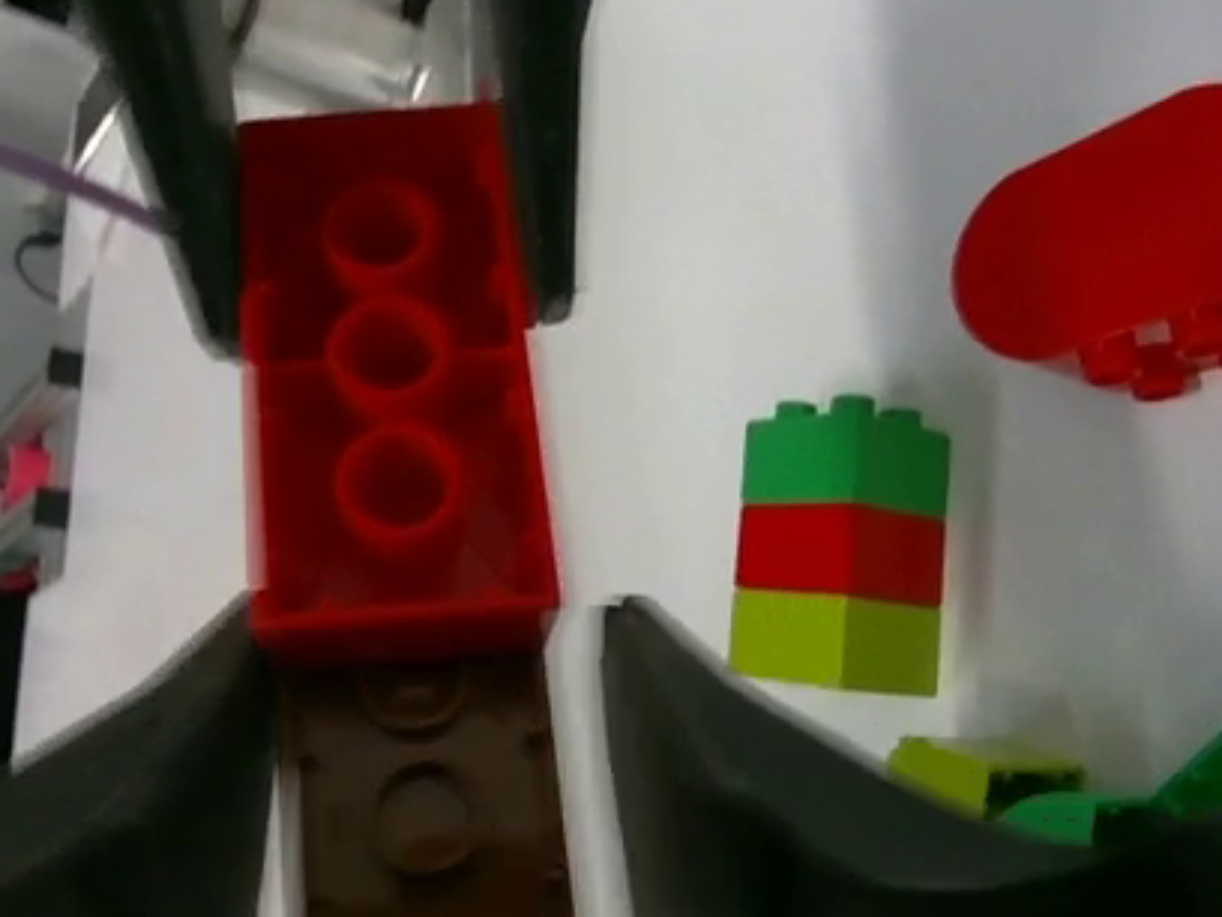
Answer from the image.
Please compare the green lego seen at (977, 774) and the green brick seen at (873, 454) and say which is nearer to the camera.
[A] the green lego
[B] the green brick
[A] the green lego

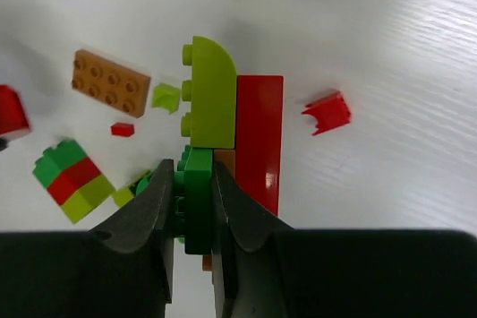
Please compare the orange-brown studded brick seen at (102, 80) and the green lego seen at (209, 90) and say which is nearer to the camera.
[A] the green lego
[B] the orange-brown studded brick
[A] the green lego

